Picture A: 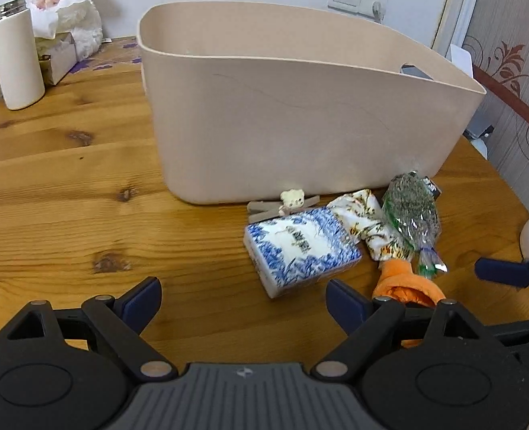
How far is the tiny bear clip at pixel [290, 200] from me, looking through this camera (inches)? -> 8.2 inches or so.
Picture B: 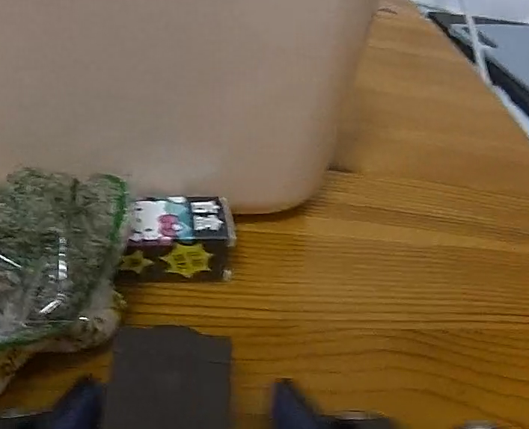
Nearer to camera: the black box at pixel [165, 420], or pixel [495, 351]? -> the black box at pixel [165, 420]
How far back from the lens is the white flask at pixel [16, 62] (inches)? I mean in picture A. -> 9.4 inches or so.
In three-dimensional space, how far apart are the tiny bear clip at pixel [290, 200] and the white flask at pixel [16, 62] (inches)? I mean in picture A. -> It's about 14.8 inches.
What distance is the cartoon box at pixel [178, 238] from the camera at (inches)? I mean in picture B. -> 7.4 inches.
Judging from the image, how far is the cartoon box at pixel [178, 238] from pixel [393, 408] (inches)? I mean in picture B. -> 3.6 inches or so.
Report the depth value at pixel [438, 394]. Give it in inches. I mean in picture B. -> Its depth is about 7.2 inches.
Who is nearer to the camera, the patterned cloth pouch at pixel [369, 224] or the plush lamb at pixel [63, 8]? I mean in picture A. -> I'd say the patterned cloth pouch.
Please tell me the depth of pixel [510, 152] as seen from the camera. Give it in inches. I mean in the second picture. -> About 12.9 inches.
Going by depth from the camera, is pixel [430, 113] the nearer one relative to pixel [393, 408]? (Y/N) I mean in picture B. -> N.
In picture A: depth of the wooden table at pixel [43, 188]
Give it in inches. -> About 8.1 inches from the camera.
